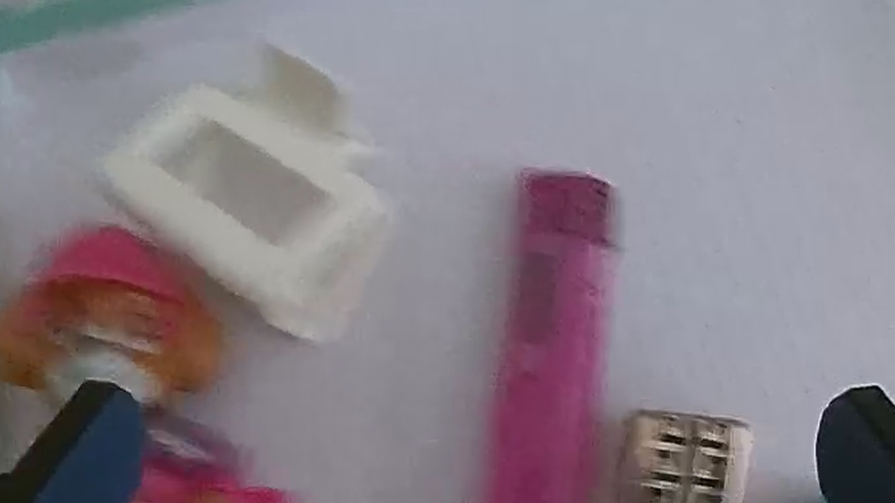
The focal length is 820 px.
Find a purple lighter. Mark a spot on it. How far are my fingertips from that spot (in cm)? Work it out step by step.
Where the fingertips would meet: pixel (481, 375), depth ~ 12.9 cm
Purple lighter: pixel (543, 421), depth ~ 14.8 cm
Ahead = object depth - fingertip depth = 14.8 - 12.9 = 1.9 cm
Right of the fingertips ~ 1.2 cm
Down from the fingertips ~ 1.5 cm
Total distance = sqrt(ahead**2 + right**2 + down**2) = sqrt(1.9**2 + 1.2**2 + 1.5**2) = 2.7 cm
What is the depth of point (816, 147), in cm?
18.1
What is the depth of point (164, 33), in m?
0.195
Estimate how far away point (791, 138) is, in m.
0.183
